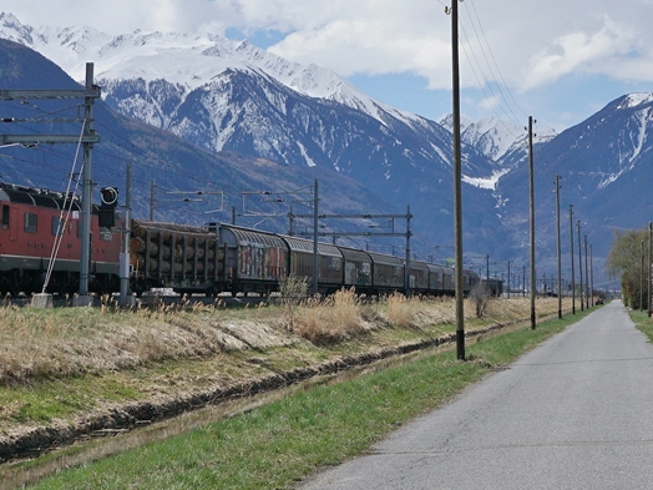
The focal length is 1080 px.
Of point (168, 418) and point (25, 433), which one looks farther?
point (168, 418)

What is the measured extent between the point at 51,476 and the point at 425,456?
16.6 feet

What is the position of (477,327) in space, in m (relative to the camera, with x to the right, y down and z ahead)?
(8.34, 4.51, 59.70)

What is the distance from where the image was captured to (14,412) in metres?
20.0

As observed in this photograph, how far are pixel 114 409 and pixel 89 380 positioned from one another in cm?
134

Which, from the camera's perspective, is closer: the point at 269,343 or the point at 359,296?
the point at 269,343

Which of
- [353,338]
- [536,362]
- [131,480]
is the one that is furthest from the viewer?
[353,338]

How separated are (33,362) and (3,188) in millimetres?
13109

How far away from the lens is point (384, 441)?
14280 mm

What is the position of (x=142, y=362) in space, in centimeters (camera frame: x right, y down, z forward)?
(-438, 278, 2615)

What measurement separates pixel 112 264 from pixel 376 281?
32.7 metres

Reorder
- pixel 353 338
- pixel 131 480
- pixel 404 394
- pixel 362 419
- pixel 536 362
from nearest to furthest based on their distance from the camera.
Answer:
pixel 131 480 < pixel 362 419 < pixel 404 394 < pixel 536 362 < pixel 353 338

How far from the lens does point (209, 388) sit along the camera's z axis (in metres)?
26.3

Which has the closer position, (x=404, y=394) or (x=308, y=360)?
(x=404, y=394)

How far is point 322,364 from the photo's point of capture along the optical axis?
3295 cm

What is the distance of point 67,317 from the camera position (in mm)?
26530

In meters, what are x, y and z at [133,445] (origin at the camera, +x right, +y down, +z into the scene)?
(-3.16, 3.29, 18.09)

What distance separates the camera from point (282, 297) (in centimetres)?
4399

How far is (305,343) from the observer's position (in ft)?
118

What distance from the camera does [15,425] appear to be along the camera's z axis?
1950cm

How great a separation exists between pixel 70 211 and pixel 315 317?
916 centimetres

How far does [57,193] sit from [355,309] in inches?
492

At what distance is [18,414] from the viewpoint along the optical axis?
20.0m
